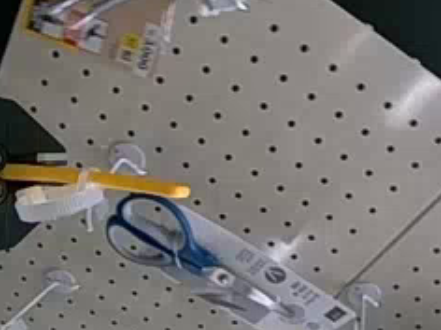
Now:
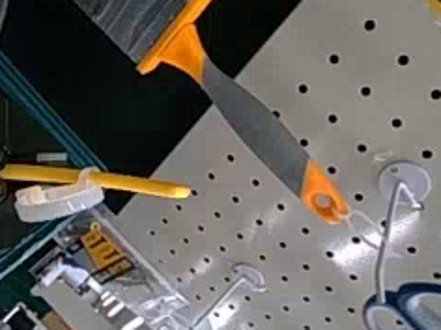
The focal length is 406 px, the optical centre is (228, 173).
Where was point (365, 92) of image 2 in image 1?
[75, 101]
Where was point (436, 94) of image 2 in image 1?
[117, 90]
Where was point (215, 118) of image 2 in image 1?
out of view
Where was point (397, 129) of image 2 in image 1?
[105, 121]
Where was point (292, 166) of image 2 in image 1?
hidden
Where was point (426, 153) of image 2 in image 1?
[131, 133]
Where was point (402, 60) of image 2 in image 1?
[88, 73]
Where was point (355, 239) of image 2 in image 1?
hidden
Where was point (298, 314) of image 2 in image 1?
[112, 298]
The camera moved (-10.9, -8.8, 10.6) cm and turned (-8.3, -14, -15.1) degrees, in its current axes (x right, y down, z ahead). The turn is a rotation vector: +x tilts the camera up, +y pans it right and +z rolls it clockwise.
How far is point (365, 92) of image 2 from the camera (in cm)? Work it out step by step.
Match in image 1: (75, 101)
Lens distortion: small
Corrected for the turn = (75, 101) rotated by (8.3, 14, 15.1) degrees = (207, 20)
Disparity in x = 207 − 365 = -158 px
Pixels from centre = 207 − 228 = -21 px
Depth = (focal length × move right − pixels from centre × move ahead) ÷ disparity = (406 × (-10.9) − (-21) × 10.6) ÷ (-158) = (-4425.4 − (-222.6)) ÷ (-158) = -4202.8 ÷ (-158) = 26.6 cm
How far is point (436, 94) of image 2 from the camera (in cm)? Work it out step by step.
Match in image 1: (117, 90)
Lens distortion: small
Corrected for the turn = (117, 90) rotated by (8.3, 14, 15.1) degrees = (249, 16)
Disparity in x = 249 − 436 = -187 px
Pixels from centre = 249 − 228 = 21 px
Depth = (focal length × move right − pixels from centre × move ahead) ÷ disparity = (406 × (-10.9) − 21 × 10.6) ÷ (-187) = (-4425.4 − 222.6) ÷ (-187) = -4648 ÷ (-187) = 24.9 cm
